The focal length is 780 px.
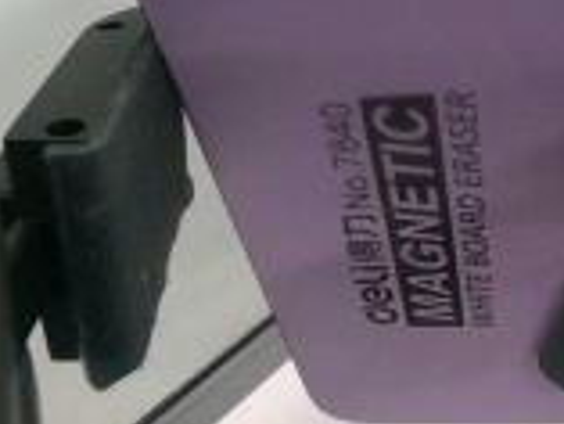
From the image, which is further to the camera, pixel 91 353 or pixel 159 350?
pixel 159 350

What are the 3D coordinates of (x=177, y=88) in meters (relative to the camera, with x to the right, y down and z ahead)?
(-0.013, -0.015, 0.096)

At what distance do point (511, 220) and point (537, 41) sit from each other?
2.7 centimetres

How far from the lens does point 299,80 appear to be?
0.092 meters

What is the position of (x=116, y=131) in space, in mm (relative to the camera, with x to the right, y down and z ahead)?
(-17, -8, 80)

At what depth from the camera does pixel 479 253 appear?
0.107 m

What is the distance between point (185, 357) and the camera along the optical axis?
0.648ft

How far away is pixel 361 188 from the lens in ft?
0.329

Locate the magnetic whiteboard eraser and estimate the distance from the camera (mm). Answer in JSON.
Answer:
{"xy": [382, 66], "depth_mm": 89}

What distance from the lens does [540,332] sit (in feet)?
0.397

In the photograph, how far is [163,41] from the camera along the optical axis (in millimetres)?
91

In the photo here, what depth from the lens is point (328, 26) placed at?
0.087 metres

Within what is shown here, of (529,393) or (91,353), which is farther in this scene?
(529,393)

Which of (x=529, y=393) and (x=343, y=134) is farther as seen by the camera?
(x=529, y=393)

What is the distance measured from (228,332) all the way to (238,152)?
0.372ft

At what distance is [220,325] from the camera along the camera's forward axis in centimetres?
20.4

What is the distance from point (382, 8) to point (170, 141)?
0.105ft

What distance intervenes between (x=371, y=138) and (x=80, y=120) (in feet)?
0.114
